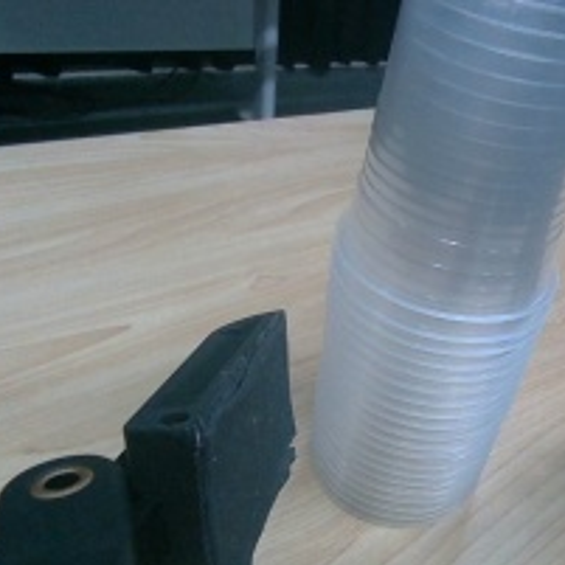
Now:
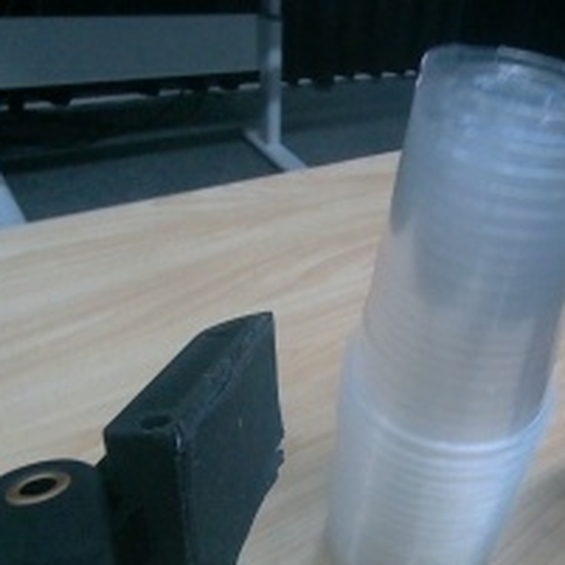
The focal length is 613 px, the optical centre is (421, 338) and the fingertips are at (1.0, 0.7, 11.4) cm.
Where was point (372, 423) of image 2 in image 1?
[364, 294]
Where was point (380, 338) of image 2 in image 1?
[373, 215]
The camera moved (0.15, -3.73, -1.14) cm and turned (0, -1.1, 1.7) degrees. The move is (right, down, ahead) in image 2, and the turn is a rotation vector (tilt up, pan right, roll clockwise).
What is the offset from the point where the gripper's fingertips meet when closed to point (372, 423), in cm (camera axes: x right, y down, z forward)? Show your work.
Same point in image 1: (364, 294)
Lens distortion: small
Without the rotation = (364, 294) rotated by (0, 1.1, -1.7) degrees = (375, 296)
Parallax in y = 296 - 423 = -127 px
Pixels from centre = 296 - 338 = -42 px
Depth = (focal length · move down - pixels from centre · move ahead) / parallax = (613 · (-3.73) - (-42) · (-1.14)) / (-127) = (-2286.49 - 47.88) / (-127) = -2334.37 / (-127) = 18.4 cm
Right of the camera = (x - centre x) · depth / focal length = (372 - 421) · 18.4 / 613 = -1.5 cm
Down from the camera = (y - centre y) · depth / focal length = (423 - 338) · 18.4 / 613 = 2.6 cm
Offset = (right, down, depth) - fingertips = (-1.5, 2.6, 18.4) - (1.0, 0.7, 11.4) = (-2.5, 1.9, 7.0) cm
Between the fingers? no
